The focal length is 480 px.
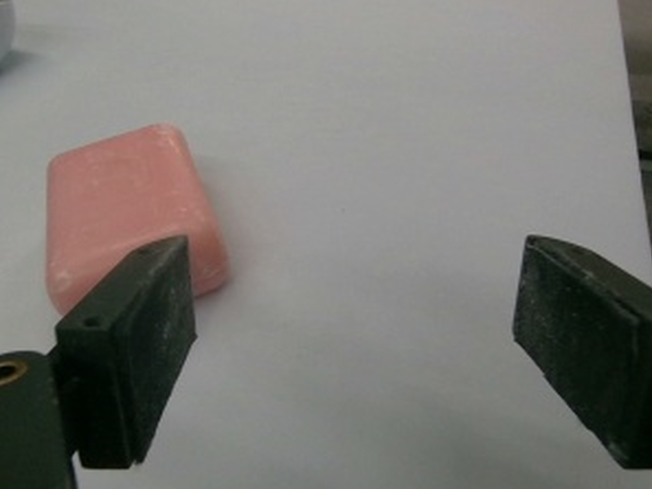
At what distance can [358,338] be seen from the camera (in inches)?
5.49

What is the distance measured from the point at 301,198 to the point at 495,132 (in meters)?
0.09

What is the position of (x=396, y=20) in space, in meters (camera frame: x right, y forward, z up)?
(0.044, 0.297, 0.140)

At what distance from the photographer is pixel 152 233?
0.454 feet

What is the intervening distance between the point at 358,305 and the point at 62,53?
310 mm

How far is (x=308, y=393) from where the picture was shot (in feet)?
0.42

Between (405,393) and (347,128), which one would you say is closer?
(405,393)

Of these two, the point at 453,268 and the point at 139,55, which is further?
the point at 139,55

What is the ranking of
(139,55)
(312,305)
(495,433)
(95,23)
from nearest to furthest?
(495,433), (312,305), (139,55), (95,23)

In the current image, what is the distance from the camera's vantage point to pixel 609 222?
0.16m

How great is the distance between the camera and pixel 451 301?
145 mm

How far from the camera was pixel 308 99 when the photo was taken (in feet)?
0.78

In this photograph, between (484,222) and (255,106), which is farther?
(255,106)

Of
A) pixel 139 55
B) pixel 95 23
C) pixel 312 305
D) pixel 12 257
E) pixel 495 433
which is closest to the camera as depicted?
pixel 495 433

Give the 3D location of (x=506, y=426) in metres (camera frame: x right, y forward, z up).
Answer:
(0.044, 0.118, -0.045)

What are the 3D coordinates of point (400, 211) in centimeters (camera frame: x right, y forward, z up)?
(2.7, 17.5, 1.2)

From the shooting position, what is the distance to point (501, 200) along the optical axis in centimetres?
17.3

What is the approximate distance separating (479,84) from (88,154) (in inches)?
6.97

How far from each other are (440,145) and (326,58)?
107 mm

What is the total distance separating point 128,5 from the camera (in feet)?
1.28

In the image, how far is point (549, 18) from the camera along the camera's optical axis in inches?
10.75

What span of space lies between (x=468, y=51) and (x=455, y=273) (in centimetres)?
15.8

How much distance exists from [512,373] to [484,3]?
25.9 cm
